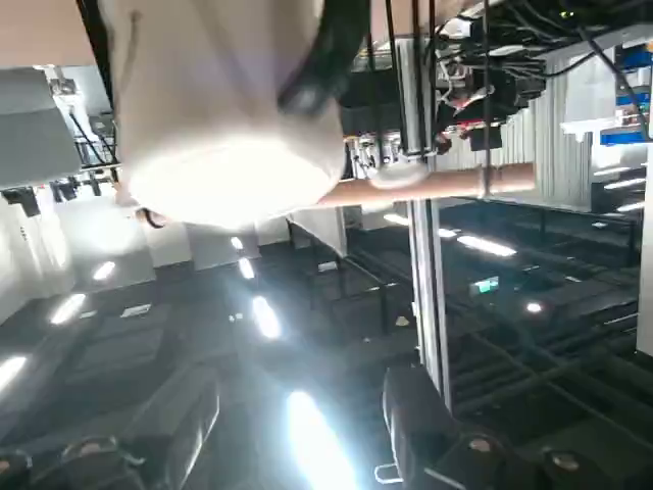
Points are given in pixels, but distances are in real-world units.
### What is the distance between the point at (245, 475) and the point at (160, 235), measured point to point?
Roughly 4.95 m in a straight line.

### Camera-wise, the point at (596, 61) or the point at (203, 317), which is closer?
The point at (596, 61) is nearer the lens.

### Could you work out the distance between the point at (596, 61) and the point at (521, 213)?
Estimated: 6.63 m.

### How far from the camera would you say the point at (196, 290) is?
About 6.56 m from the camera.

### Now determine: the point at (368, 341) or the point at (160, 235), which is farther from the camera?
The point at (160, 235) is the more distant one.

### Tell me how far into the scene the point at (521, 213) sits, measured from the camera.
The point at (521, 213) sits about 6.66 m away.

### Estimate depth: the point at (245, 475).
Its depth is about 3.24 m.

